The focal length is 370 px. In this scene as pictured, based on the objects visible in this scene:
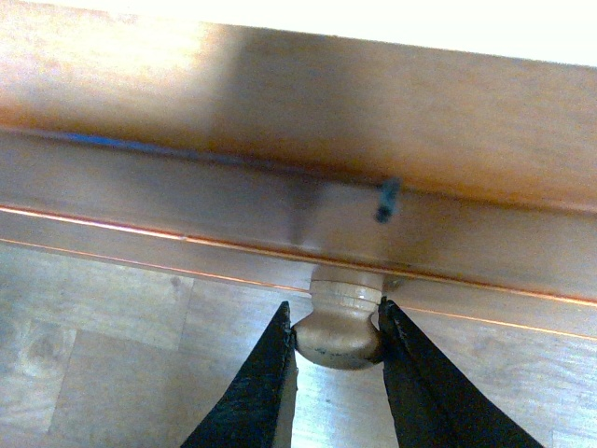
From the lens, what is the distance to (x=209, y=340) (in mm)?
414

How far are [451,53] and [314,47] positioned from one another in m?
0.012

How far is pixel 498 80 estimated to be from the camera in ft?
0.112

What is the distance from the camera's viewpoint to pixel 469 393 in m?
0.067

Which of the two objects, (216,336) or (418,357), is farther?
(216,336)

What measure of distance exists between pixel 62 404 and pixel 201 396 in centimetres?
15.6

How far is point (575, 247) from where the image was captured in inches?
2.36

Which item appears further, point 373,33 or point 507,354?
point 507,354

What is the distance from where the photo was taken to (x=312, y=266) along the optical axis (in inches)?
3.35

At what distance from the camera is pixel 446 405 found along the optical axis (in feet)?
0.211

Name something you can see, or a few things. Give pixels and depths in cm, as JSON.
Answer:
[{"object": "round knob", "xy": [338, 326], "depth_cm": 8.4}]

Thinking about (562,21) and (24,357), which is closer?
(562,21)

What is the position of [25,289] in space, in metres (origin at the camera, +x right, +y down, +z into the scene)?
(-0.326, 0.073, 0.439)

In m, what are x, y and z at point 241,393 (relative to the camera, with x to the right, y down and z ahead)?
(-0.010, 0.030, 0.067)

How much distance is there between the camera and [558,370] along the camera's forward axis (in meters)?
0.397

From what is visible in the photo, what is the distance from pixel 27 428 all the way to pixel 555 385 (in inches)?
22.57

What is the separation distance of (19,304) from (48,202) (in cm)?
46.2

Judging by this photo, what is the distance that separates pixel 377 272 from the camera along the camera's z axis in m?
0.083
